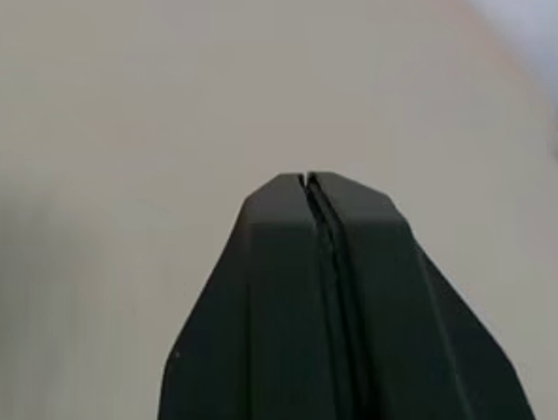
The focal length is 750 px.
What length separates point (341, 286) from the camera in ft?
0.233

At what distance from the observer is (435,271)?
0.076 meters

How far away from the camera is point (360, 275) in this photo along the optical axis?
0.071 metres

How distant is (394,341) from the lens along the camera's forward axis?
65 mm

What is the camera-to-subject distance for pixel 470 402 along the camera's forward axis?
2.51 inches

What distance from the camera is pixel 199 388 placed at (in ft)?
0.212

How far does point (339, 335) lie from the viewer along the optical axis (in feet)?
0.224

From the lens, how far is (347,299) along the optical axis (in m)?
0.070

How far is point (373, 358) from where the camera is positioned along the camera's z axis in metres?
0.064
